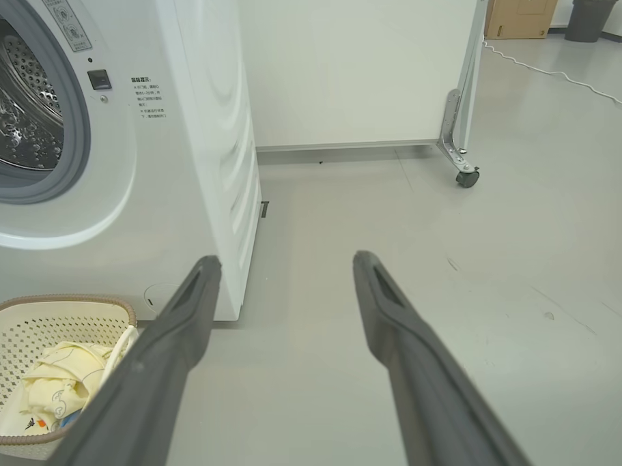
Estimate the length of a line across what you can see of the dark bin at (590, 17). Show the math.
Physical size ≈ 23.8 cm
Endpoints: (571, 12), (606, 21)
Size in the image = √((606 - 571)² + (21 - 12)²) = 36 px
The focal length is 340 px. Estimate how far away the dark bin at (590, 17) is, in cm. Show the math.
Depth = focal length × physical size / size in the image = 340 × 23.8 / 36 = 224.8 cm
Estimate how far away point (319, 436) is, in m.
0.486
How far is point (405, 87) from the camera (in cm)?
96.4
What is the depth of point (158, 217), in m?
0.474
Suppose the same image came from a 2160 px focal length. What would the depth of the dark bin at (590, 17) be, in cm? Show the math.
Depth = focal length × physical size / size in the image = 2160 × 23.8 / 36 = 1428.0 cm
